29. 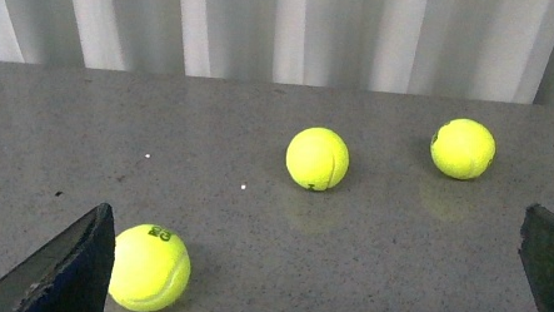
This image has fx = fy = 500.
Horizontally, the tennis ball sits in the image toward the left.
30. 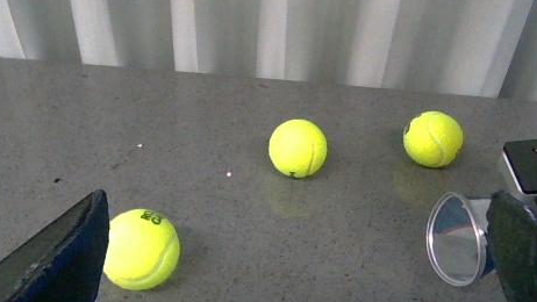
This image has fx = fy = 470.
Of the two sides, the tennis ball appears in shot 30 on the left.
